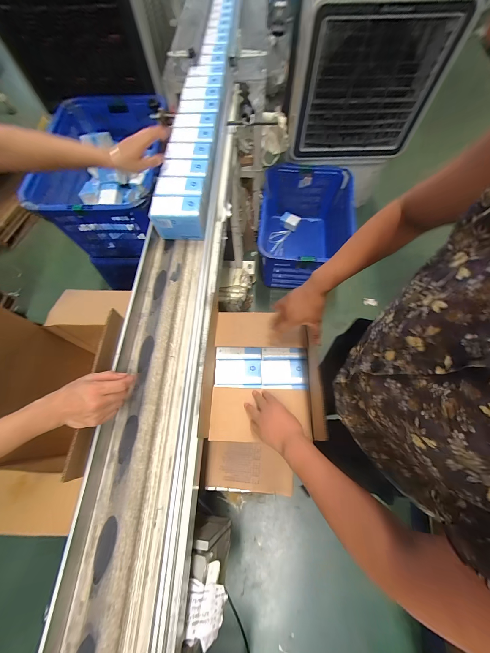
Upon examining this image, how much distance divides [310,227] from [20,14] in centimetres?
168.5

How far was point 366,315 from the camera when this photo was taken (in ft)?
5.306

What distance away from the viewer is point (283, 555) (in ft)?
3.654

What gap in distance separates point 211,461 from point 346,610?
41.75 inches

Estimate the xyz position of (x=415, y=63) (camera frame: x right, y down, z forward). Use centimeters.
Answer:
(81.0, -125.2, 117.2)

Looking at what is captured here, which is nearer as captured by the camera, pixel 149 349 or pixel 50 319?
pixel 149 349

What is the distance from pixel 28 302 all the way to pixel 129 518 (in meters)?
1.924

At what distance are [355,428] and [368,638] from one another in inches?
54.44

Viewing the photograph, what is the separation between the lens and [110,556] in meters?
0.424

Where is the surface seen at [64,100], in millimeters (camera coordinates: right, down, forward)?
(-902, -1133, 1235)

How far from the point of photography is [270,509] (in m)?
1.162

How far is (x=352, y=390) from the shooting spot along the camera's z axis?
36.7cm

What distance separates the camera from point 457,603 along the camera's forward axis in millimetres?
211

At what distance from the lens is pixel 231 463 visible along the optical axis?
2.625 feet

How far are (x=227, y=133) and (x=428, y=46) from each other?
1.114 metres

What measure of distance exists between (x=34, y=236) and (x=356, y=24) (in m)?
2.278

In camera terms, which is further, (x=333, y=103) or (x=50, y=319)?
(x=333, y=103)

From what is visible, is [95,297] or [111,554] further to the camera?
[95,297]

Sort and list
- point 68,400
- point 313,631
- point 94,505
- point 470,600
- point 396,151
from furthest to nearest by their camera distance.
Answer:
point 396,151 → point 313,631 → point 94,505 → point 68,400 → point 470,600

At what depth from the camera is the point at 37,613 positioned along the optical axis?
4.278 ft

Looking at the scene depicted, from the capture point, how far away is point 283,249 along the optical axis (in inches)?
68.90

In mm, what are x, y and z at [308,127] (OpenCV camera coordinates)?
(355, -1111, 1379)

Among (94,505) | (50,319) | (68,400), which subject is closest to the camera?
(68,400)
